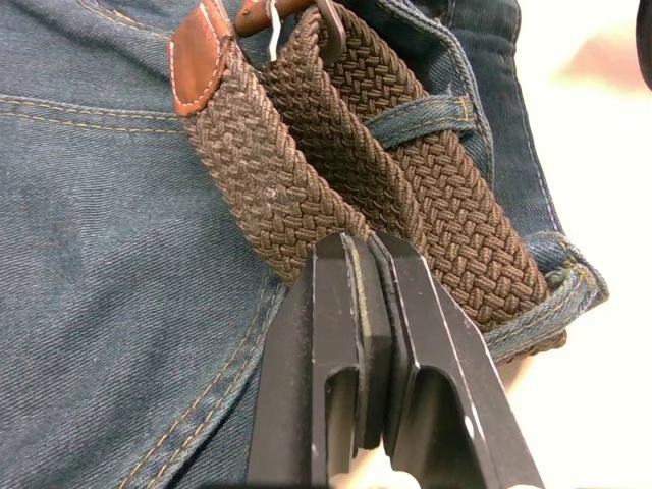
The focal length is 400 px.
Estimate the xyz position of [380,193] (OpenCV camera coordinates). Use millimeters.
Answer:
(15, -13, 112)

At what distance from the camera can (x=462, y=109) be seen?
0.132 meters

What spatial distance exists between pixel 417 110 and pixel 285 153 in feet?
0.174

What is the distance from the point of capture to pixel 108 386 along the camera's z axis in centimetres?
11.6

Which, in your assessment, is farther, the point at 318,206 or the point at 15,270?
the point at 15,270

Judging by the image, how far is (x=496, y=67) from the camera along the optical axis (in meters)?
0.198

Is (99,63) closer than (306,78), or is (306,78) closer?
(306,78)

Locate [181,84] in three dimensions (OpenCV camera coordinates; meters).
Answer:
(-0.043, -0.048, 0.122)

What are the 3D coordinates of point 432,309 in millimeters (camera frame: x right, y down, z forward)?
(18, 11, 66)

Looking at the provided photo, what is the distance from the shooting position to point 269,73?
11.3 centimetres

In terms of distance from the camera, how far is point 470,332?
0.064m

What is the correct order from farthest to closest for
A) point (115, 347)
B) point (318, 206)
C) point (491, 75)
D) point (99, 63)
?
1. point (491, 75)
2. point (99, 63)
3. point (115, 347)
4. point (318, 206)

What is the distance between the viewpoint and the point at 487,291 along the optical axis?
106 mm

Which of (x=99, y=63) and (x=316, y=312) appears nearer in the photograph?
(x=316, y=312)

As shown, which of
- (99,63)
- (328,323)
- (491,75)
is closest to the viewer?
(328,323)

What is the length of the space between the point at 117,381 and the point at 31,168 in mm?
79

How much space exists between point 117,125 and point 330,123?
0.299 ft

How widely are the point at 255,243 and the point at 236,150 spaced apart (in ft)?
0.082

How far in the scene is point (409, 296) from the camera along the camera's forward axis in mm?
67

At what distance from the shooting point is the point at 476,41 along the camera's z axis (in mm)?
202

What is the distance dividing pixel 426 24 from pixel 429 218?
0.214 feet

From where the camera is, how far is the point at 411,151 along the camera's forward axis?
12.8cm

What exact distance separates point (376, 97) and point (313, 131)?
0.032 m
